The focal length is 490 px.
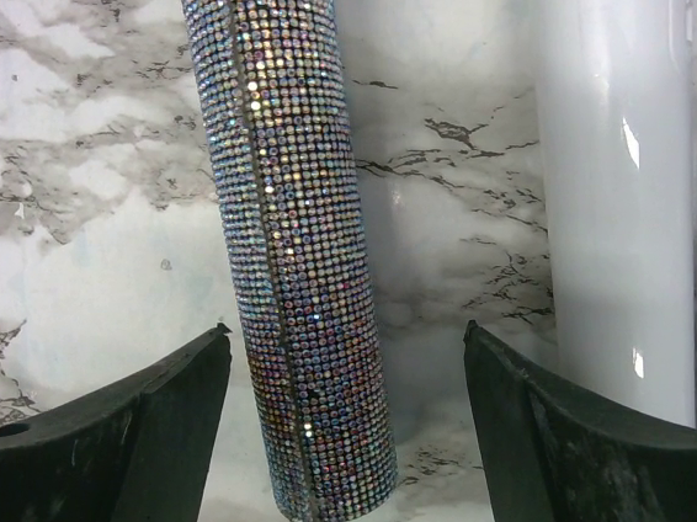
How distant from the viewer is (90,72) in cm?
17.4

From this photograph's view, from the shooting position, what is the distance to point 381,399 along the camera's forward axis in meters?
0.140

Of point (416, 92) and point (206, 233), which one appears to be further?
point (206, 233)

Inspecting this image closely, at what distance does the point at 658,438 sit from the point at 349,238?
3.35 inches

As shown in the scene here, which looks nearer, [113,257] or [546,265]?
[546,265]

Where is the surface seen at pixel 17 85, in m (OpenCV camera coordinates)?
(-0.121, -0.064, 0.182)

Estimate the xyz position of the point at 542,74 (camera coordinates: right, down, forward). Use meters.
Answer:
(0.049, -0.047, 0.122)

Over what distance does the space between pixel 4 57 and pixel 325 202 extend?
0.145 metres

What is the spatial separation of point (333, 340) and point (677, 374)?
0.087 meters

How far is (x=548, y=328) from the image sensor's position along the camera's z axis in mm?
144

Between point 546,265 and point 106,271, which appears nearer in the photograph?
point 546,265

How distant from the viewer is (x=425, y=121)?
0.477 ft

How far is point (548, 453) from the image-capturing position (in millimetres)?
80

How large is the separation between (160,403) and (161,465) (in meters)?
0.013

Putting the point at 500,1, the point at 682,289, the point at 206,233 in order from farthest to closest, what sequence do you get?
1. the point at 206,233
2. the point at 500,1
3. the point at 682,289

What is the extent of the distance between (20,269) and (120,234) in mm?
50

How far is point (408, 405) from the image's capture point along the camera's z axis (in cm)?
15.9

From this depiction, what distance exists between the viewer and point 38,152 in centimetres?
18.4

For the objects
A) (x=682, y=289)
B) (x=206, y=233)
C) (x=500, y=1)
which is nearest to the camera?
(x=682, y=289)

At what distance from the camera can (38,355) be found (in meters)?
0.198

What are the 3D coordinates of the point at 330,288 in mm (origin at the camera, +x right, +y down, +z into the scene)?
(-5, 7, 127)

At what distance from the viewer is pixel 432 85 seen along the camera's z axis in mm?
144

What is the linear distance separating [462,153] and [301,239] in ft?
0.186
